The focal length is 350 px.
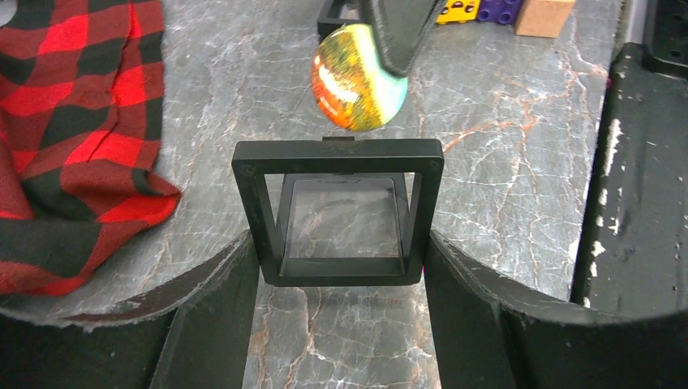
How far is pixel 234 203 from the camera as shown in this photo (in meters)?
0.213

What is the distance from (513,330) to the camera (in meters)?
0.065

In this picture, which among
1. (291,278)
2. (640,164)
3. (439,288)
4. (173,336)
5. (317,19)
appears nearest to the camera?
(173,336)

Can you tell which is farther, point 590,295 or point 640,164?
point 640,164

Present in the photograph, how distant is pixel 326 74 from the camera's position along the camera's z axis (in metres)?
0.142

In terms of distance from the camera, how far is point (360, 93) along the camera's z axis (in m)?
0.147

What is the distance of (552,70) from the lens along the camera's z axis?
0.809 ft

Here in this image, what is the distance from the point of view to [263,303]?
0.600 feet

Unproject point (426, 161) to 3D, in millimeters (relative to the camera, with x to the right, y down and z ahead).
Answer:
(24, -11, 111)

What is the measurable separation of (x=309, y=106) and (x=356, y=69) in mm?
105

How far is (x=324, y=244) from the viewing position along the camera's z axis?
0.196 m

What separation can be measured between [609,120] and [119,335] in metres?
0.274

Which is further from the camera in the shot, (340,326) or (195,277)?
(340,326)

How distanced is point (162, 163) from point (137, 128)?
36mm

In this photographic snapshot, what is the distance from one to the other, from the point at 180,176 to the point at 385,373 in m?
0.169

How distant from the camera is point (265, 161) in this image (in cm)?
11.1

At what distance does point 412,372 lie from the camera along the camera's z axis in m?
0.164

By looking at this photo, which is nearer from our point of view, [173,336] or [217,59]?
[173,336]

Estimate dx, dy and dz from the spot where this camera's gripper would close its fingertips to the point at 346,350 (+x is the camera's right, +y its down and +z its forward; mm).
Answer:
(1, 57, 21)

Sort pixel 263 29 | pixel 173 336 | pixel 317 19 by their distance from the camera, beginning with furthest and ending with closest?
pixel 263 29
pixel 317 19
pixel 173 336

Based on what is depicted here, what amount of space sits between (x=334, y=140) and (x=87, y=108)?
23.2 centimetres

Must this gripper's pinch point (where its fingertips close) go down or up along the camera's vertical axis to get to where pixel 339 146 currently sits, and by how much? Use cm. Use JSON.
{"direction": "up", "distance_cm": 3.5}

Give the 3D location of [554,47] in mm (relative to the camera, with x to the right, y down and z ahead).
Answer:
(152, -110, 257)

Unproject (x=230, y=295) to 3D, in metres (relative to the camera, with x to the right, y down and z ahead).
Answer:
(-0.034, 0.028, 0.099)

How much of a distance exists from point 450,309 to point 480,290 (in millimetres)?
23

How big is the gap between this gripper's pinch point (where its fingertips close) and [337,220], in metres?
0.054

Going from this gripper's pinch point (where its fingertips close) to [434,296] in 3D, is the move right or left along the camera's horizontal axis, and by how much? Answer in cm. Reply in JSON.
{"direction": "right", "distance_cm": 3.2}
